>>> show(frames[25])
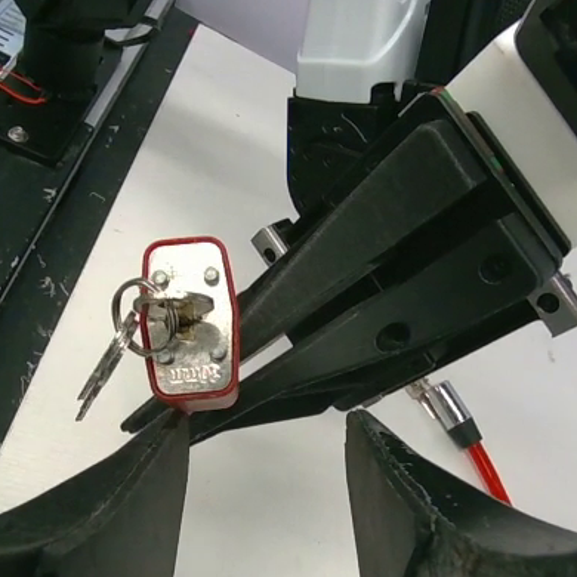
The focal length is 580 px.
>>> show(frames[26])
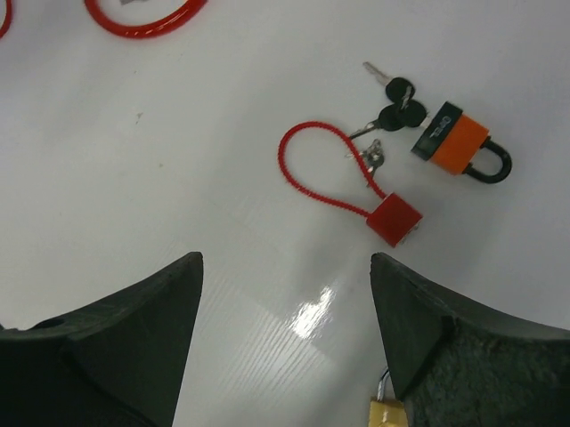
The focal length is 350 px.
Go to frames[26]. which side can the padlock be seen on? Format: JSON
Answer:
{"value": "right"}
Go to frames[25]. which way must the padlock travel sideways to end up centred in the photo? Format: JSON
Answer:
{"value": "right"}
